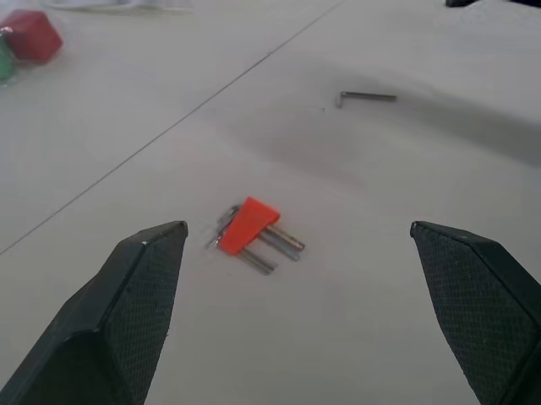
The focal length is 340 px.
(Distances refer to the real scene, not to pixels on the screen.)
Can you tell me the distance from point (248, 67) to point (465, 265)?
1.235 feet

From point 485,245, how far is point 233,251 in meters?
0.18

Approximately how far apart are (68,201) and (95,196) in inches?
0.87

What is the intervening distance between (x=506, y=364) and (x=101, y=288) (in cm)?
7.8

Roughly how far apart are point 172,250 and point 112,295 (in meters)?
0.03

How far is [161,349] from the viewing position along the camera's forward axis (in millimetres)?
80

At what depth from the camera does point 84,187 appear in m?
0.28

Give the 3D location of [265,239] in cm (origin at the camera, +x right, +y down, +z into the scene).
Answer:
(-0.5, 2.7, 24.8)

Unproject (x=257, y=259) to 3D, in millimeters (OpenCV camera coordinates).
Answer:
(-10, 41, 239)

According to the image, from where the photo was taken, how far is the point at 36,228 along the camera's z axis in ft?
0.85

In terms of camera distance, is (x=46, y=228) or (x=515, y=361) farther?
(x=46, y=228)

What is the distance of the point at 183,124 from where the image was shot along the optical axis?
332 millimetres

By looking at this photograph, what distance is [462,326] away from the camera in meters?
0.08

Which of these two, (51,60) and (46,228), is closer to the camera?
(46,228)

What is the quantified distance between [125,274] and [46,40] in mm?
460

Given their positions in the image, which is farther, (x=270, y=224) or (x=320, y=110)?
(x=320, y=110)

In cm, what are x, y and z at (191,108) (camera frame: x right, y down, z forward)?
(-8.4, -9.9, 34.9)

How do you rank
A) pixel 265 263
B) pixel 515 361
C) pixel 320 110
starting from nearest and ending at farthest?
1. pixel 515 361
2. pixel 265 263
3. pixel 320 110

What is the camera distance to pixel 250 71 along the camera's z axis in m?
0.39

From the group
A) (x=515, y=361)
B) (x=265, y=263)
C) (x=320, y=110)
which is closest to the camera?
(x=515, y=361)

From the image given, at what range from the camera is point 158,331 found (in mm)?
78

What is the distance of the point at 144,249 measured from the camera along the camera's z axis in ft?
0.24

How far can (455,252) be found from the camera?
8.0 centimetres
